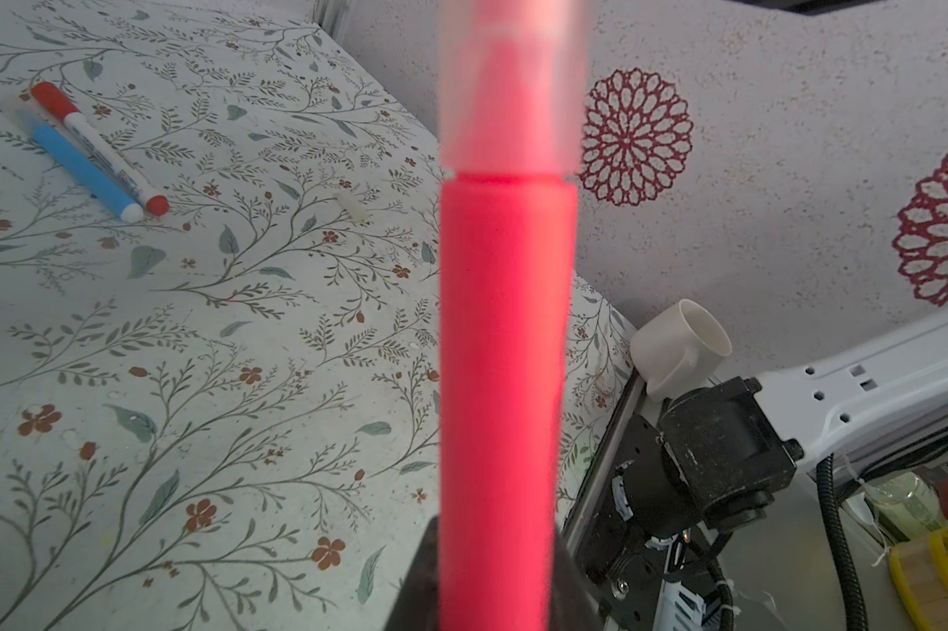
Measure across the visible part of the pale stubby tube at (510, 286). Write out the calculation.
Physical size ≈ 1.5 cm
Opposite edges: (440, 286), (570, 287)
Size in pixels = sqrt((570 - 440)^2 + (287 - 286)^2) = 130 px
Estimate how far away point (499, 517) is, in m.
0.06
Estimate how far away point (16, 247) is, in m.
0.29
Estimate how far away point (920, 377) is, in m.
0.30
